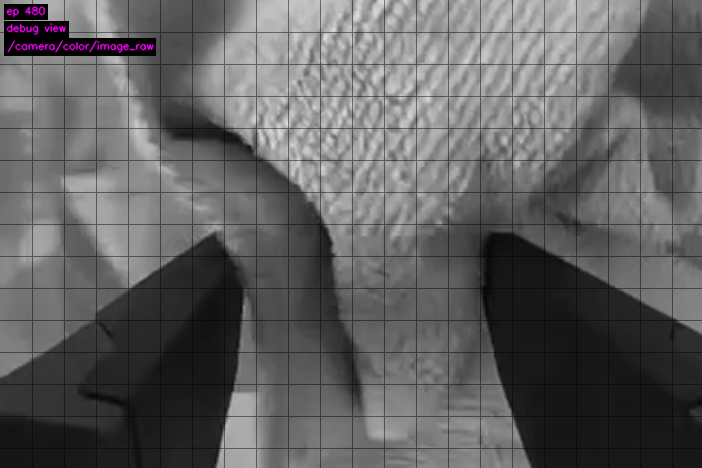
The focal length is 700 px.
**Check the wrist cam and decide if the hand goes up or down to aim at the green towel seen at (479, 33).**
up

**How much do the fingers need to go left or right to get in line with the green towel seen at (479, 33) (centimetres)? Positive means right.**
1.2

